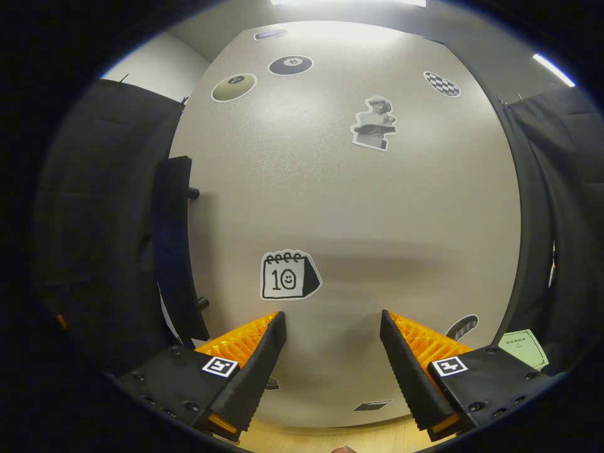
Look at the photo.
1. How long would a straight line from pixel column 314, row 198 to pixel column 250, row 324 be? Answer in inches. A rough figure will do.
~4 inches
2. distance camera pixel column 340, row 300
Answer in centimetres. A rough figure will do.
~14 centimetres
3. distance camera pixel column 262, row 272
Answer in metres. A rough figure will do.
~0.15 metres
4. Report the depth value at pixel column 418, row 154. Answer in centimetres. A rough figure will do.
~14 centimetres
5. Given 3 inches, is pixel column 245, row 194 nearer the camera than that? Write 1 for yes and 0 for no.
0
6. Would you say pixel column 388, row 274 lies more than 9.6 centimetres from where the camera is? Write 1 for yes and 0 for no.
1
